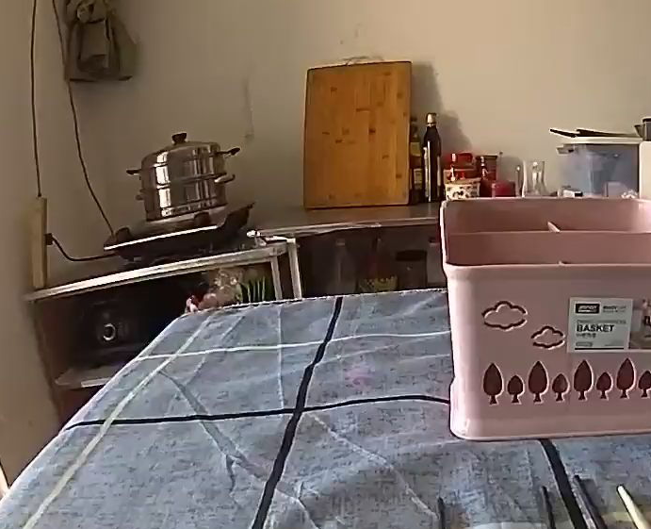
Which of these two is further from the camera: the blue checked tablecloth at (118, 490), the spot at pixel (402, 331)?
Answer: The spot at pixel (402, 331).
